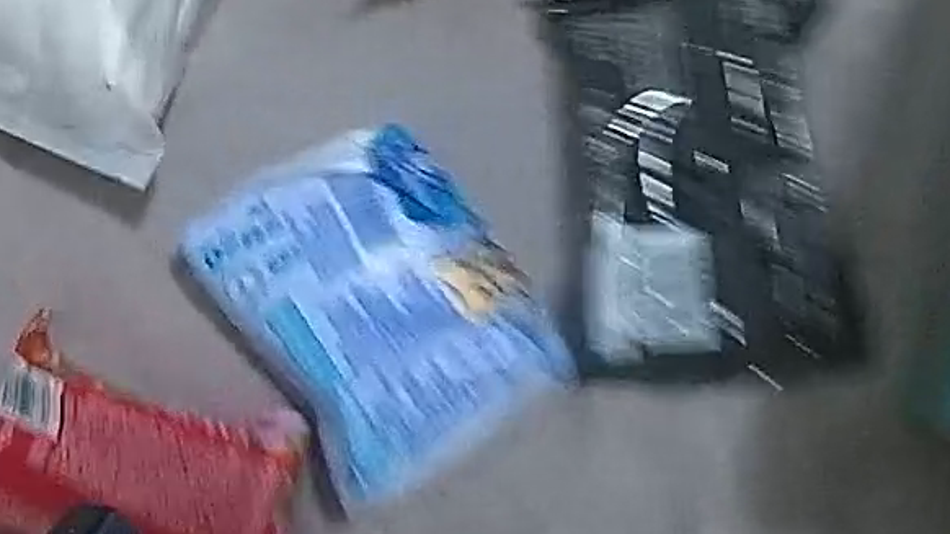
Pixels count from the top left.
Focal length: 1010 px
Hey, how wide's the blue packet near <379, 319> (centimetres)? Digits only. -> 7.5
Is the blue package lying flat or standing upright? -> Lying flat
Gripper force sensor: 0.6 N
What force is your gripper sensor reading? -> 0.6 N
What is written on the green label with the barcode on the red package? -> The barcode label on the red package is white, not green, and its writing is too blurry to read.
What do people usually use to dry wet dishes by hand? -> A dish towel
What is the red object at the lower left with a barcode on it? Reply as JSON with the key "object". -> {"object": "red package"}
